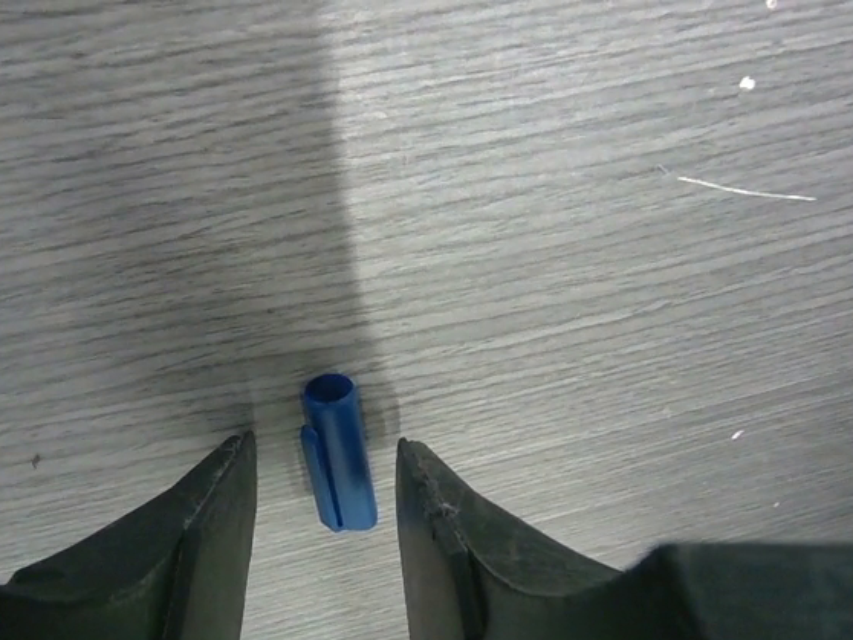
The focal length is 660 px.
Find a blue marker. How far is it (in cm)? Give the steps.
Position in the image: (332, 436)
Edge pixels: (306, 458), (365, 449)
Size in pixels = sqrt((365 - 306)^2 + (458 - 449)^2) = 60 px
Real size: about 1.3 cm
Distance = focal length * real size / size in pixels = 660 * 1.3 / 60 = 14.3 cm
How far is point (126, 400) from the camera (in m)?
0.14
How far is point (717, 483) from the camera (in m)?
0.20
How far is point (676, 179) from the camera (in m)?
0.13
